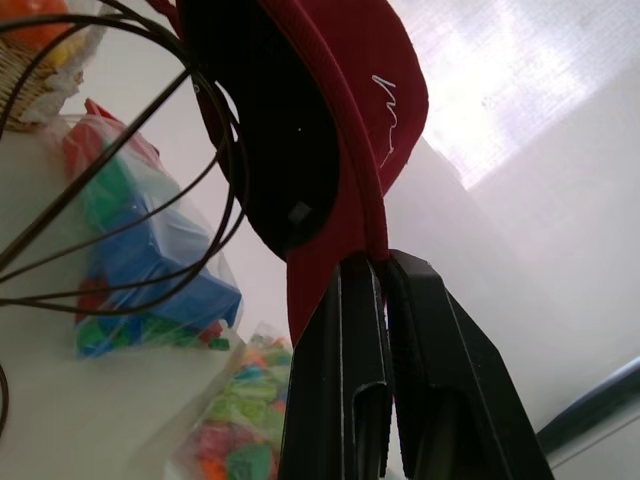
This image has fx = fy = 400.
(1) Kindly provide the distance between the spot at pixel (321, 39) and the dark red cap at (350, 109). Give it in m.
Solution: approx. 0.017 metres
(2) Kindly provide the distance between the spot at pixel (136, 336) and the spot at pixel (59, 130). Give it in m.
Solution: approx. 0.333 metres
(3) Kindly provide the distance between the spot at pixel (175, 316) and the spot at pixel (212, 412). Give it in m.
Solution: approx. 0.108 metres
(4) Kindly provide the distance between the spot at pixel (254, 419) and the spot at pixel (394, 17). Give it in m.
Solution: approx. 0.401 metres
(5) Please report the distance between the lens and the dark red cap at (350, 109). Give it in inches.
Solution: approx. 3.4 inches
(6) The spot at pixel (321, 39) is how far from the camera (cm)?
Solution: approx. 8.7 centimetres
